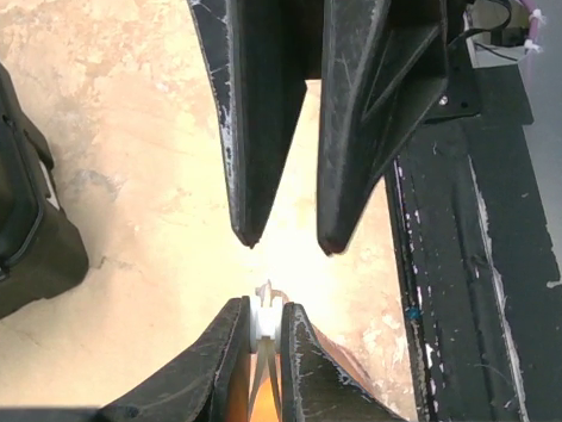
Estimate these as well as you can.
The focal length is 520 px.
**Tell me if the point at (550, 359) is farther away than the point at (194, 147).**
nope

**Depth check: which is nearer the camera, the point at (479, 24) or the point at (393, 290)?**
the point at (393, 290)

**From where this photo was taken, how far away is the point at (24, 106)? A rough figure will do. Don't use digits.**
fifty-four centimetres

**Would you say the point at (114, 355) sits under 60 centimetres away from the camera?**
yep

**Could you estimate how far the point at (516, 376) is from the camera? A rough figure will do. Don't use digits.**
thirty-seven centimetres

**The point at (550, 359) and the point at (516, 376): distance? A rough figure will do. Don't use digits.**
three centimetres

